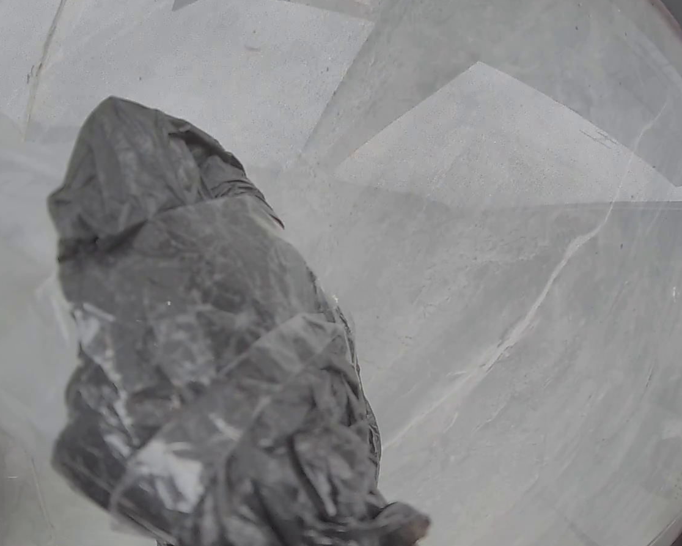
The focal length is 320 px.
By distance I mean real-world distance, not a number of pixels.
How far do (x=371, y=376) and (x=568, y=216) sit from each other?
0.462 ft

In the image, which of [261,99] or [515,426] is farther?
[515,426]

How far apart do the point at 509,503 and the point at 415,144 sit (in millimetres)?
248

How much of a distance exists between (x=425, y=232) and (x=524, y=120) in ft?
0.281

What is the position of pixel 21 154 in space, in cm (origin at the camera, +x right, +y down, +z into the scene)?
(-12.8, -4.8, 8.4)

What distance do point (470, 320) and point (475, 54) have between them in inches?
5.12

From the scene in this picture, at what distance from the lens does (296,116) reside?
11.6 centimetres

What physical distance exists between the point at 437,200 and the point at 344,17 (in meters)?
0.090

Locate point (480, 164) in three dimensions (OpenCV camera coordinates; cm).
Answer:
(6.6, -5.0, 14.0)

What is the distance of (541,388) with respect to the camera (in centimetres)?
17.4

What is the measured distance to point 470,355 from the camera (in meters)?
0.153

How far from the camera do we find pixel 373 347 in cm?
13.8

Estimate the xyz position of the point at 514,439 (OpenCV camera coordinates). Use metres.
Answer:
(0.111, 0.103, 0.175)

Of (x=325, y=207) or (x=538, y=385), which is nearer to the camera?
(x=325, y=207)

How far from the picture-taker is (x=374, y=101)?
0.123 metres

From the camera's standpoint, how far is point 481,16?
0.431ft

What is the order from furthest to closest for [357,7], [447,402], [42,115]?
1. [447,402]
2. [357,7]
3. [42,115]

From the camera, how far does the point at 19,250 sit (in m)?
0.089

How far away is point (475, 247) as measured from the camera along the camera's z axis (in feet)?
0.475

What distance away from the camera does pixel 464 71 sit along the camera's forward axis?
0.434 feet

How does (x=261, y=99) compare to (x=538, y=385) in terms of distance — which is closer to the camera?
(x=261, y=99)

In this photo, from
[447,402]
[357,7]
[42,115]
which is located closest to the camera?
[42,115]

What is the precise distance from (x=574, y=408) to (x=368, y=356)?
17.4cm
